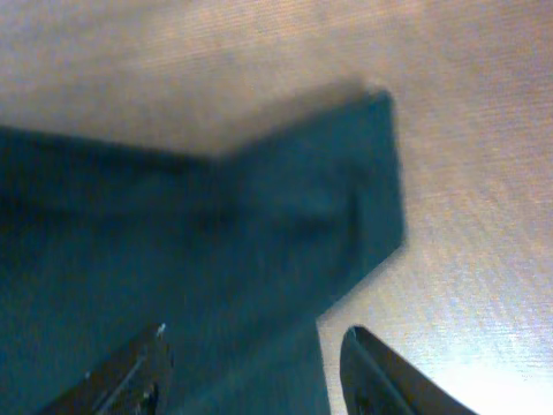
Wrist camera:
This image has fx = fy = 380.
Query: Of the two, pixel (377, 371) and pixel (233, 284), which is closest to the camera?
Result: Pixel (377, 371) is closer to the camera.
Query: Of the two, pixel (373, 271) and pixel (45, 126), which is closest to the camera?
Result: Pixel (373, 271) is closer to the camera.
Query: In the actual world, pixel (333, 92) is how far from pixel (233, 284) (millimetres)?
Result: I get 123 millimeters.
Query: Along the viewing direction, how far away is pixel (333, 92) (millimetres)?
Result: About 215 millimeters.
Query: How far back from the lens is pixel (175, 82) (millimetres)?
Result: Around 230 millimeters.
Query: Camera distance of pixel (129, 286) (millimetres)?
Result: I'd estimate 219 millimeters.
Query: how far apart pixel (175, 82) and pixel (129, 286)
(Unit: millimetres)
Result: Around 128 millimeters, point to point.
